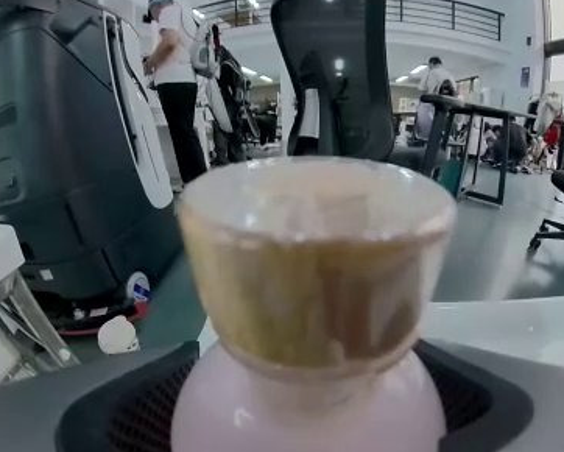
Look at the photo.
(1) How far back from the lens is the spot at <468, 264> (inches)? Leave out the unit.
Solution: 35.8
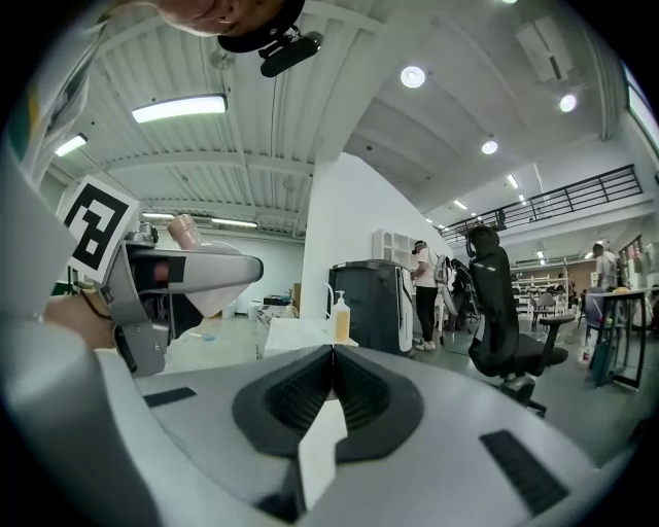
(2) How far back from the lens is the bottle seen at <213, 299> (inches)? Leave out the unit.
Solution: 4.9
